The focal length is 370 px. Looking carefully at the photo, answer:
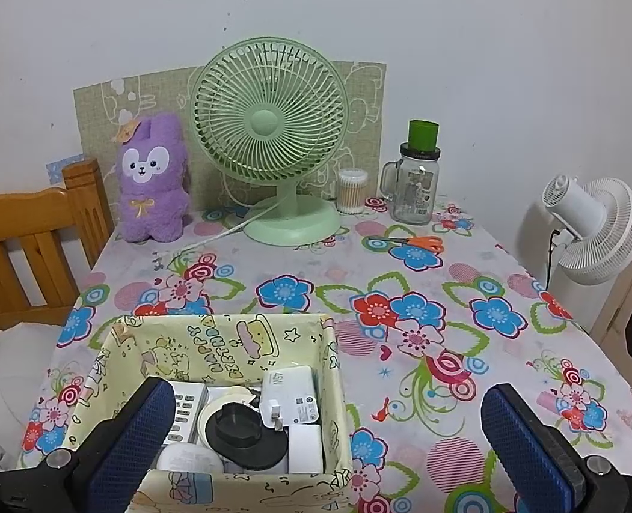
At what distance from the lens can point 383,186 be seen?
2.516 ft

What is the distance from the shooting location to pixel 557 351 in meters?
0.384

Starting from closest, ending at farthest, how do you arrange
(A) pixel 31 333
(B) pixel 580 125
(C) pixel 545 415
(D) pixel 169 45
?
(C) pixel 545 415
(A) pixel 31 333
(D) pixel 169 45
(B) pixel 580 125

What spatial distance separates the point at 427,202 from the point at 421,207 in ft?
0.046

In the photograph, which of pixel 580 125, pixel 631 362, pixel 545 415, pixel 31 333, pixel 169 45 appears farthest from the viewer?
pixel 631 362

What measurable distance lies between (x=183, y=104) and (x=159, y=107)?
4.6 cm

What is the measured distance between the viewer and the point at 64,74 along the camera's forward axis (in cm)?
51.1

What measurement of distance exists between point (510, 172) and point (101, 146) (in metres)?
0.916

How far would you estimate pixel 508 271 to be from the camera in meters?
0.537

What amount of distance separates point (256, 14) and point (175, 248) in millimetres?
437

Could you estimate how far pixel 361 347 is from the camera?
1.318ft

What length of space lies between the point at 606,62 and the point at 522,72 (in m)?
0.344

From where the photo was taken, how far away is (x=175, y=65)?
1.851 ft

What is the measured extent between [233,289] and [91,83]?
47.8 centimetres

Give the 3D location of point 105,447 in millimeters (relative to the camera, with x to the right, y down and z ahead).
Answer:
(-50, 44, 68)

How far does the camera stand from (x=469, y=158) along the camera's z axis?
2.543 ft

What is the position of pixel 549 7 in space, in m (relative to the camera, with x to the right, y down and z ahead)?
(0.536, -0.594, 0.587)

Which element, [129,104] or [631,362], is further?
[631,362]

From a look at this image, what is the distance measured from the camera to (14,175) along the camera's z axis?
57.2 centimetres

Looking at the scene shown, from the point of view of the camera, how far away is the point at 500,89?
69.3 cm

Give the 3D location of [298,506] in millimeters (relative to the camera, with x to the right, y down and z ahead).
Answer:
(-12, 161, 199)

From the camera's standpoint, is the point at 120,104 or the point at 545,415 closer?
the point at 545,415
